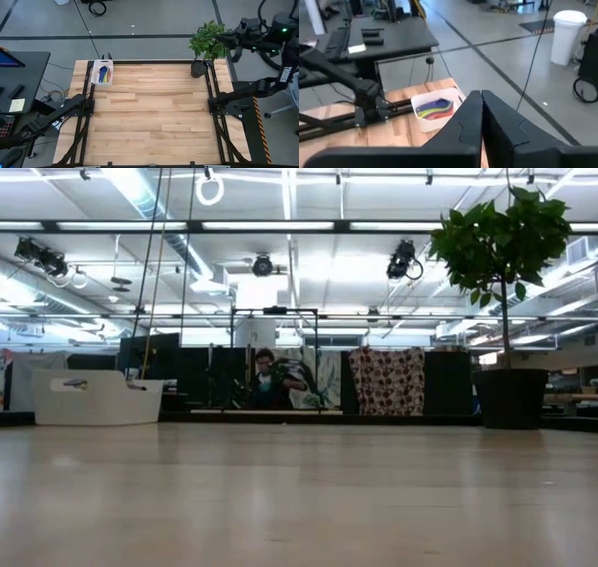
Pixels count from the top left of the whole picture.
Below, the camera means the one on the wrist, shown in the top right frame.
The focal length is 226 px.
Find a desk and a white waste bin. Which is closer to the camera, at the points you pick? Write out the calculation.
Desk: pixel (391, 38), depth: about 123.7 cm
White waste bin: pixel (567, 35), depth: about 276.4 cm
Compare the depths: 123.7 < 276.4
Closer: desk
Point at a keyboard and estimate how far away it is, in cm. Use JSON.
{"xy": [335, 44], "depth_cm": 124.9}
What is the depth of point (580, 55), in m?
3.102
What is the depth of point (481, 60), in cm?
310.2
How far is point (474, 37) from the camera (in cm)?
373.6
